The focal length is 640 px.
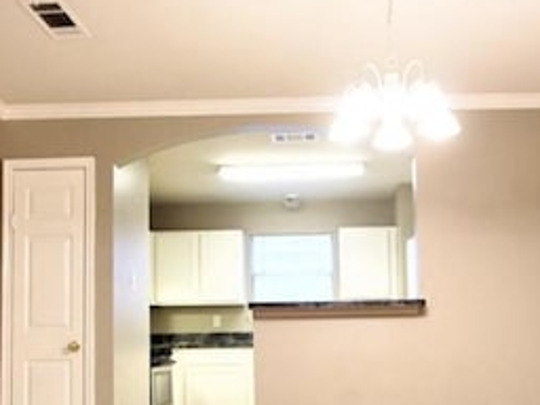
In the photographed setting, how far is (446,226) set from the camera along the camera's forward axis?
3.92 m

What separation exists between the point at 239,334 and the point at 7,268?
307cm

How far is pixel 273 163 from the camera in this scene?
19.0 feet

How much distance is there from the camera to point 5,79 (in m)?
3.79

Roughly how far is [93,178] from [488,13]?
8.11 ft

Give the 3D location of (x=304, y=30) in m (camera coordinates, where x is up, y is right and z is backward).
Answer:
(0.81, 0.17, -3.20)

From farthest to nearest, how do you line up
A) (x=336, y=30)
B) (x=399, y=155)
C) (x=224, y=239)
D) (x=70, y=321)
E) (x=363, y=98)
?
(x=224, y=239) > (x=399, y=155) > (x=70, y=321) > (x=336, y=30) > (x=363, y=98)

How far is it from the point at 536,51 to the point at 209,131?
1949 millimetres

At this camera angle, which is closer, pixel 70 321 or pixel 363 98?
pixel 363 98

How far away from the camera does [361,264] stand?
21.8ft

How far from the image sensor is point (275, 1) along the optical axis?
116 inches

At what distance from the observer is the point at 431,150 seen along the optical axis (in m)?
4.02

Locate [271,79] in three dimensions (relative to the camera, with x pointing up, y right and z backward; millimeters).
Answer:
(684, 13, -3774)

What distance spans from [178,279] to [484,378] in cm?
379

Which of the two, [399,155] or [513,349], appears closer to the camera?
[513,349]

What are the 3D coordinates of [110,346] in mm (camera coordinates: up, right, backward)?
(-899, -977, -3905)

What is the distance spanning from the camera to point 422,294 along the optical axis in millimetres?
3814

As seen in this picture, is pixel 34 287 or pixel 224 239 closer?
pixel 34 287

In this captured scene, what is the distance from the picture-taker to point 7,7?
9.93 ft

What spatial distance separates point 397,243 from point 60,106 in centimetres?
381

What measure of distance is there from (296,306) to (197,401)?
108 inches

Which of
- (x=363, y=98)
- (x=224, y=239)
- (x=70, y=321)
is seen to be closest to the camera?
(x=363, y=98)

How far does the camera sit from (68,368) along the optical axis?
387 centimetres
